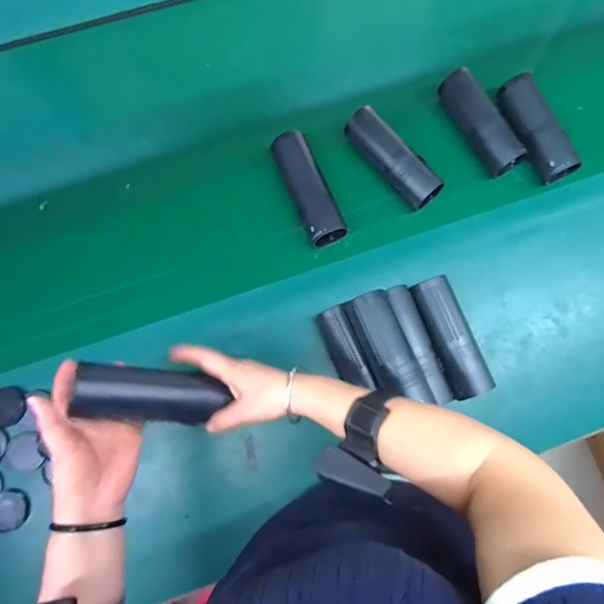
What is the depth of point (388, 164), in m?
0.600
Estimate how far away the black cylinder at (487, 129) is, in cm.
63.9
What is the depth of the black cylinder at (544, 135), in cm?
65.4
